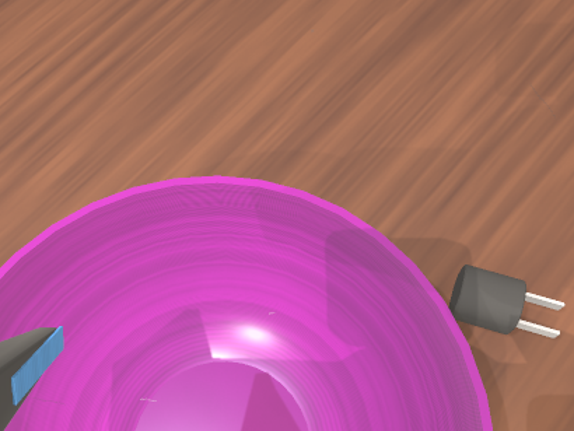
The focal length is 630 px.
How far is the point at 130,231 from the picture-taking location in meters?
0.245

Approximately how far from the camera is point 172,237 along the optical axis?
25.3 centimetres

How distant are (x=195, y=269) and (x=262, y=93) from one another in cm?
11.4

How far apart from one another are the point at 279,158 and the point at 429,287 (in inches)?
4.99

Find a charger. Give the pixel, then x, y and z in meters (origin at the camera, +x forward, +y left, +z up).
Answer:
[496,301], at (0.257, -0.085, -0.035)

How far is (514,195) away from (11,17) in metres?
0.291

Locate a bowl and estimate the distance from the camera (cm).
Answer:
[230, 354], 27.0 cm

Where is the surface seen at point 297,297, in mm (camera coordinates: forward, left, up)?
(262, -4, -34)

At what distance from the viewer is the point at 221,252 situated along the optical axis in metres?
0.260

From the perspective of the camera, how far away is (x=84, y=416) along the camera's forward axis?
25.3cm

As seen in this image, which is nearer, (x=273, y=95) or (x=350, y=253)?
(x=350, y=253)

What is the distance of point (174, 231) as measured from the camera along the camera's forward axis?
251mm

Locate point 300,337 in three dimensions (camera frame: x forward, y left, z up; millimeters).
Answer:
(265, -6, -52)

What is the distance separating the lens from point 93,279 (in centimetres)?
24.9

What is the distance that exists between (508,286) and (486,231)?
4.3 cm

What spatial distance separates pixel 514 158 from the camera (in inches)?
12.30

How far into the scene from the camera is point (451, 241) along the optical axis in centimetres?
29.5
